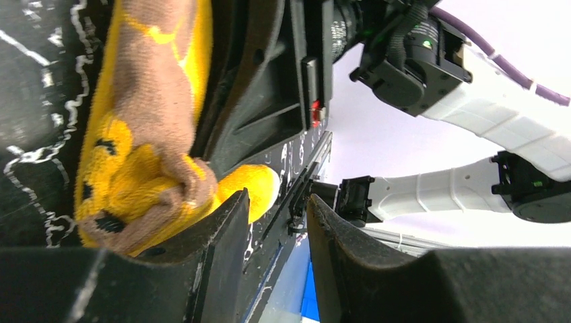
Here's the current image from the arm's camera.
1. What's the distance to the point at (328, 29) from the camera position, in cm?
17.2 cm.
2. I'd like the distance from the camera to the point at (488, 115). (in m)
0.264 m.
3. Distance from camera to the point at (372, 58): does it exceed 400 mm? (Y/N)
N.
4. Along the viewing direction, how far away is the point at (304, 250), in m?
0.712 m.
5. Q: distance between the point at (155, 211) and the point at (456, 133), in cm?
77.9 cm.
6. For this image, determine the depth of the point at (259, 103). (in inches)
7.2 in.
